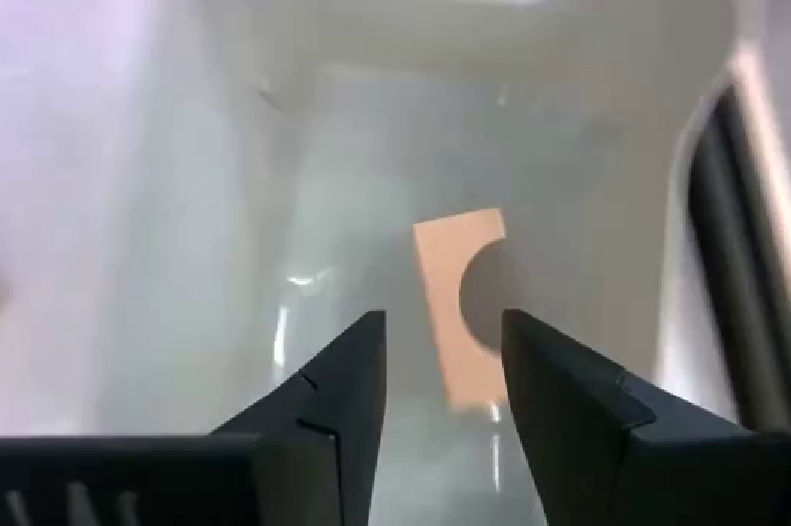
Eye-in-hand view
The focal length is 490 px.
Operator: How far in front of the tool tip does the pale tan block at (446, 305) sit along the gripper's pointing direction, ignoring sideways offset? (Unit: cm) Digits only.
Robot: 7.2
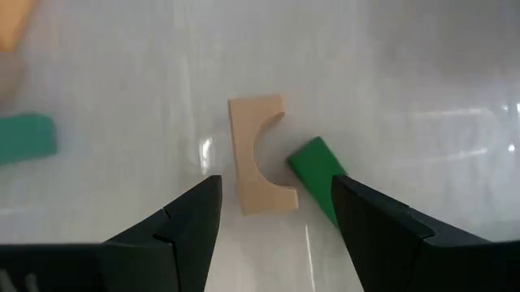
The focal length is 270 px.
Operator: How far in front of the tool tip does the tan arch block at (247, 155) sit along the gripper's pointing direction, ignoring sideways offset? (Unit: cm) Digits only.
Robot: 3.7
